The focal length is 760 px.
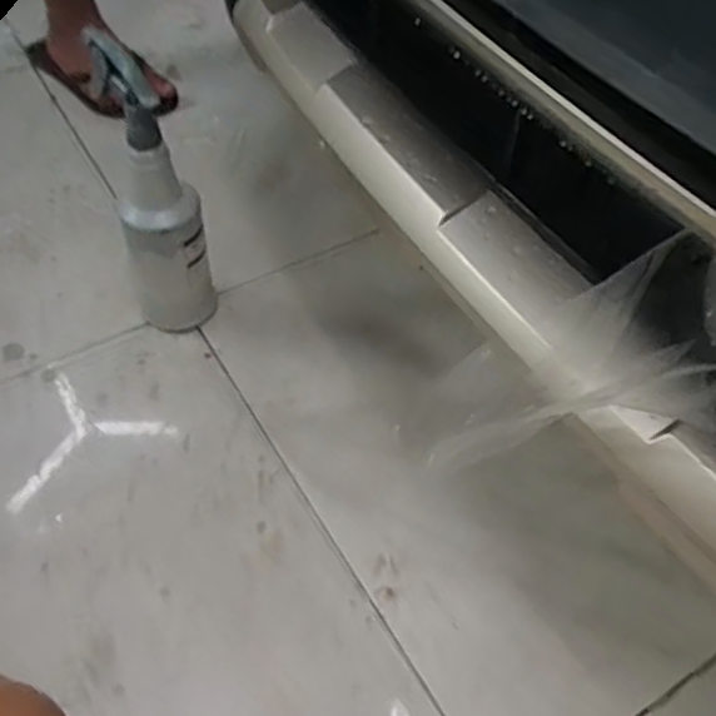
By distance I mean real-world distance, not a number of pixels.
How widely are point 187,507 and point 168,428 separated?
106mm

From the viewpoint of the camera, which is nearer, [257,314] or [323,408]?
[323,408]

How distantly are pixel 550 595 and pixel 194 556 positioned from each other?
334 mm

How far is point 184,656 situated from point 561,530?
1.194 feet

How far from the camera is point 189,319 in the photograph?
89.5 cm

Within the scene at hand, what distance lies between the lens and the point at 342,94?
2.100 feet

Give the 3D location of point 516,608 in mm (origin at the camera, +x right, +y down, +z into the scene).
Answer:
(147, 233, 707)

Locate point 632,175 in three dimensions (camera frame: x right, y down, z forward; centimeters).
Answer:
(14.2, -9.4, 39.3)

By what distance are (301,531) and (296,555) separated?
2.4 centimetres

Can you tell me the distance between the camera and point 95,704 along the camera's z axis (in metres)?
0.61

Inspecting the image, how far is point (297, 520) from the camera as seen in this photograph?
0.74m

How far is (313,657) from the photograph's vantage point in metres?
0.66

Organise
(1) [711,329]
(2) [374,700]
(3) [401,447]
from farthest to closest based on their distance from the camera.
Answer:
1. (3) [401,447]
2. (2) [374,700]
3. (1) [711,329]

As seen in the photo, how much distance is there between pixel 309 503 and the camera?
0.75 m

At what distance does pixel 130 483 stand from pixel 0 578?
144 mm

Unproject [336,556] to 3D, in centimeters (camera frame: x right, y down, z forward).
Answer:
(-2.1, 18.9, 72.4)

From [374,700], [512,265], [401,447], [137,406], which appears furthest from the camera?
[137,406]

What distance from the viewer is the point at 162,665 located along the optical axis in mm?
644

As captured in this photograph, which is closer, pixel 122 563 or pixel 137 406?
pixel 122 563

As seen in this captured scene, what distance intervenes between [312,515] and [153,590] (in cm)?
16.2

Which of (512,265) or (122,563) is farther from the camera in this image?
(122,563)

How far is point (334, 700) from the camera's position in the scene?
0.64 metres

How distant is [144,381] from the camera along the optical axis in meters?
0.84
